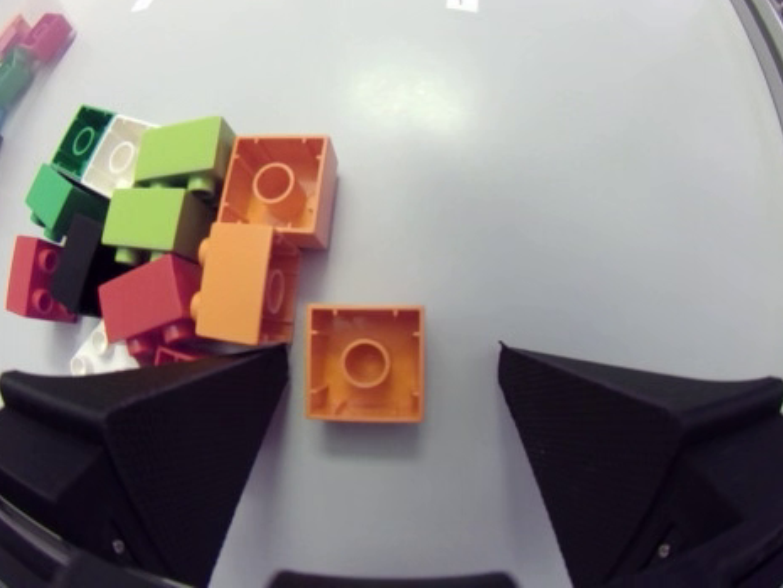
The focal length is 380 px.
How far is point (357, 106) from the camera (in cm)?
13.8
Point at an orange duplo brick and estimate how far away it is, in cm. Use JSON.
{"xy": [364, 337], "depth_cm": 11.3}
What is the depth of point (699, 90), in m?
0.141
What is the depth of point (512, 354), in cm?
9.9
